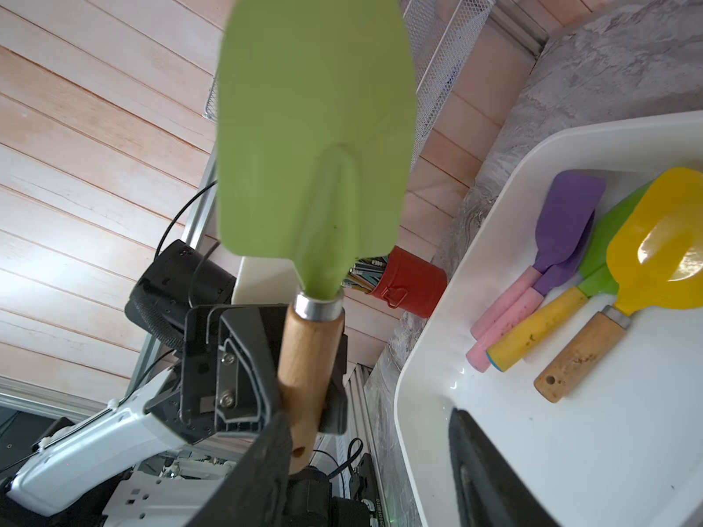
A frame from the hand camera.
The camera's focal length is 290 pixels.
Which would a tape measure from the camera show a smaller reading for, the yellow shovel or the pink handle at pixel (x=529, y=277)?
The yellow shovel.
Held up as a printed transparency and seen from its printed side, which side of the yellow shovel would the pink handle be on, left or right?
Left.
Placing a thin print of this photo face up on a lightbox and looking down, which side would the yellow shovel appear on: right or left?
Right.
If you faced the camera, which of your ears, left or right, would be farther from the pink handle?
Right.
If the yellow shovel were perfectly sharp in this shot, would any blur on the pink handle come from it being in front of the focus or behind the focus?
Behind the focus.
